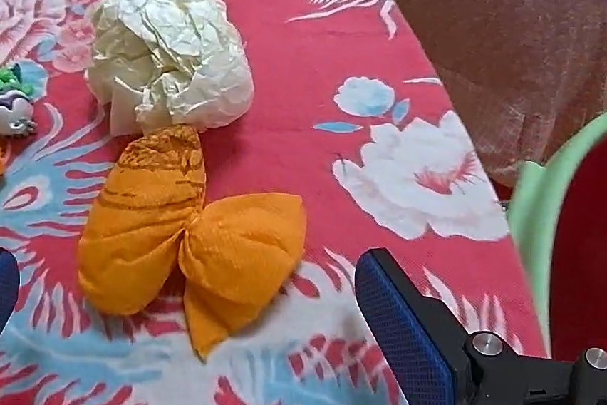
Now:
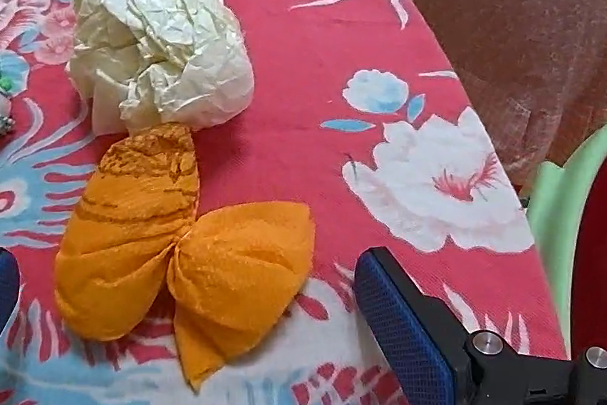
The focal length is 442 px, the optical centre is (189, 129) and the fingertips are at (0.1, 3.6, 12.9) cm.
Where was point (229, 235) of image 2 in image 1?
[232, 221]
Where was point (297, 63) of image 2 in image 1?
[293, 71]
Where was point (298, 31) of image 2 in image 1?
[294, 41]
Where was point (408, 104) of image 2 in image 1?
[394, 108]
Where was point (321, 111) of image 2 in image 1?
[314, 114]
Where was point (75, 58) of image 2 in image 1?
[94, 67]
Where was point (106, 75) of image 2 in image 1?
[123, 82]
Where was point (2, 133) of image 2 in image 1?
[25, 134]
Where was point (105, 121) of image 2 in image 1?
[122, 123]
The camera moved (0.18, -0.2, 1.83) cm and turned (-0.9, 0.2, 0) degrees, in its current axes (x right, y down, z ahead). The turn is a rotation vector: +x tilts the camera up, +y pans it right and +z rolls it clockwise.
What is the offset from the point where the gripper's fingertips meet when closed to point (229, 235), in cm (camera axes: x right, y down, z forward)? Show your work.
In image 1: (232, 221)
Lens distortion: small
With the camera's turn undone = (232, 221) rotated by (0.9, -0.2, 0) degrees = (230, 214)
Parallax in y = 214 - 235 = -21 px
Pixels from centre = 214 - 129 = 85 px
Depth = (focal length * move down - pixels from centre * move ahead) / parallax = (442 * (-0.2) - 85 * 1.83) / (-21) = (-88.4 - 155.55) / (-21) = -243.95 / (-21) = 11.6 cm
Right of the camera = (x - centre x) * depth / focal length = (229 - 189) * 11.6 / 442 = 1.0 cm
Down from the camera = (y - centre y) * depth / focal length = (235 - 129) * 11.6 / 442 = 2.8 cm
Offset = (right, down, depth) - fingertips = (1.0, 2.8, 11.6) - (0.1, 3.6, 12.9) = (0.9, -0.8, -1.3) cm
Between the fingers? maybe
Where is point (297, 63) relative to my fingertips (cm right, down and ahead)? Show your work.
In image 1: (293, 71)
Lens distortion: small
With the camera's turn undone = (293, 71) rotated by (0.9, -0.2, 0) degrees = (292, 64)
Parallax in x = 292 - 297 = -5 px, too small to triangulate
Depth by eye ≈ 16.8 cm
Right of the camera = (x - centre x) * depth / focal length = (297 - 189) * 16.8 / 442 = 4.1 cm
Down from the camera = (y - centre y) * depth / focal length = (63 - 129) * 16.8 / 442 = -2.5 cm
Offset = (right, down, depth) - fingertips = (4.1, -2.5, 16.8) - (0.1, 3.6, 12.9) = (4.0, -6.1, 3.9) cm
Between the fingers? no
